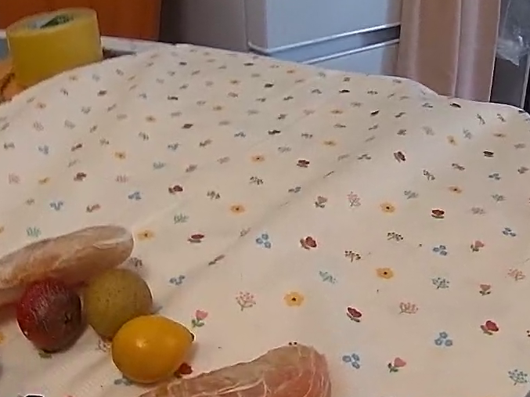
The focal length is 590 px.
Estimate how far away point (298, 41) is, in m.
0.937
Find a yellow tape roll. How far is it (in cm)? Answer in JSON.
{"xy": [56, 42], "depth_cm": 43.8}
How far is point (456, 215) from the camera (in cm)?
27.5
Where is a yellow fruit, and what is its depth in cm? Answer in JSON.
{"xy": [147, 350], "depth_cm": 20.1}
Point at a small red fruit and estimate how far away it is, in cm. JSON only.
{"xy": [47, 311], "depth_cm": 21.4}
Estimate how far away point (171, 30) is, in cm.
108.1
